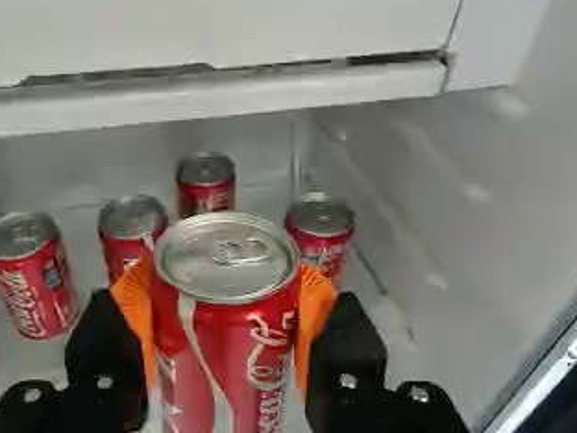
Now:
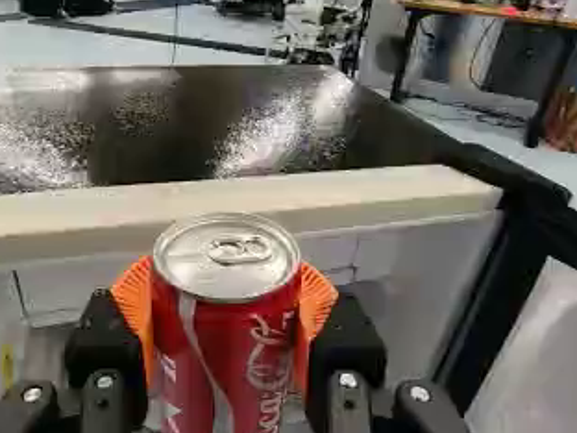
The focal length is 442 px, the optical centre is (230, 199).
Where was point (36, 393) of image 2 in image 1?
on the gripper
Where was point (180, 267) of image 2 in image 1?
moved
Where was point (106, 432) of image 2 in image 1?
on the gripper
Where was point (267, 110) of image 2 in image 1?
out of view
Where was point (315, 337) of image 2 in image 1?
on the gripper
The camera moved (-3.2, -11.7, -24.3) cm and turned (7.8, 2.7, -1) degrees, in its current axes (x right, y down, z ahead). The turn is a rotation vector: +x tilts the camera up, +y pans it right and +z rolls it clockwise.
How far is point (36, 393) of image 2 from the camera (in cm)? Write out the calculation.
In image 1: it moves with the camera, so can't triangulate
Depth: about 12.2 cm
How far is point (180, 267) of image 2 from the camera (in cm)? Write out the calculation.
In image 1: it moved, so can't triangulate
Depth: about 15.5 cm
